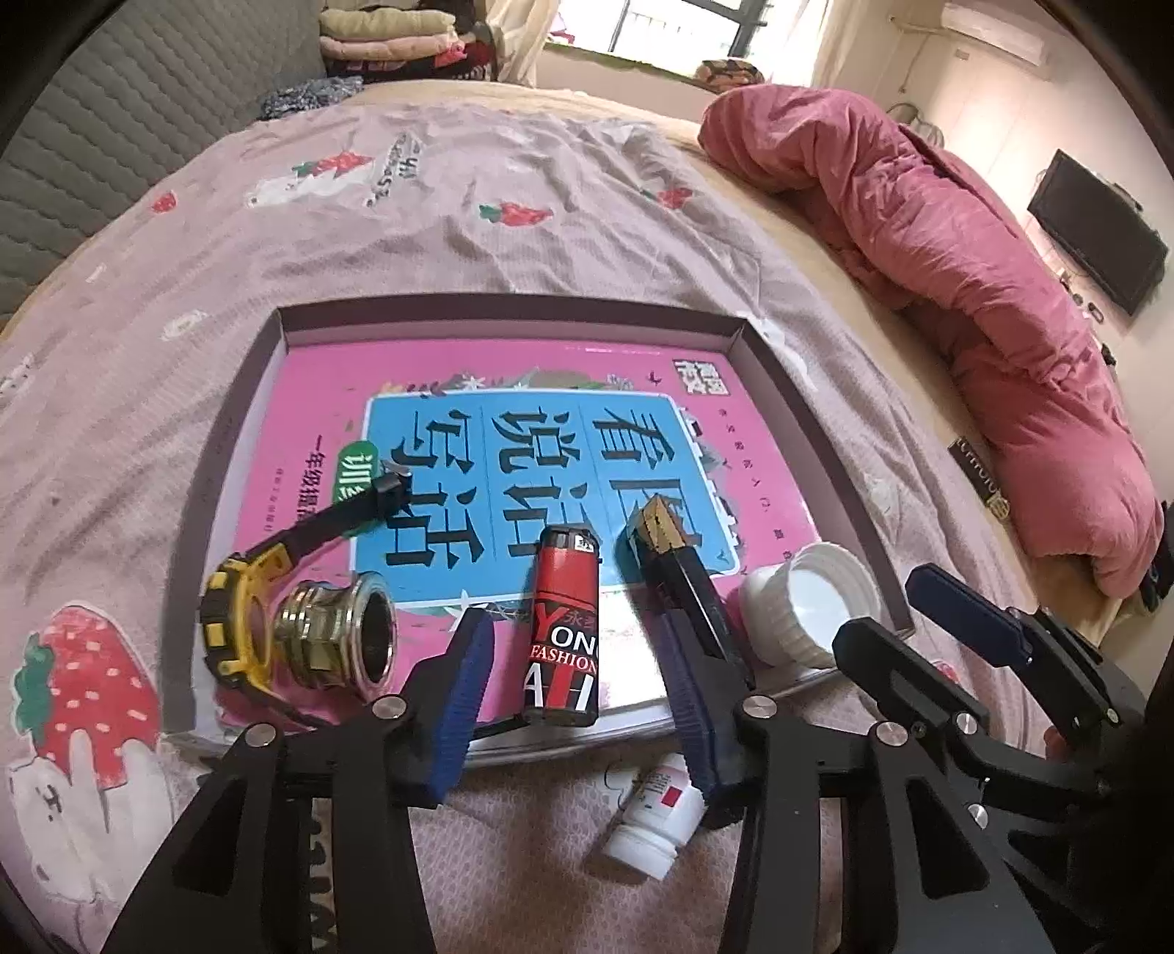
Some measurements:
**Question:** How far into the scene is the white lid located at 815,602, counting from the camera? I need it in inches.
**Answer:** Around 6.6 inches.

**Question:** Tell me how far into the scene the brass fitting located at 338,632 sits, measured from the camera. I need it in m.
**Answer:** Around 0.111 meters.

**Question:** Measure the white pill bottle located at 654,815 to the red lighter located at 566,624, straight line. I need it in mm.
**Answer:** Around 75 millimeters.

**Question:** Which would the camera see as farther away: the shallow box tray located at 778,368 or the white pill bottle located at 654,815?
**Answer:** The shallow box tray.

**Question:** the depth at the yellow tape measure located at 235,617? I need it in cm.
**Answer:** Around 10.4 centimeters.

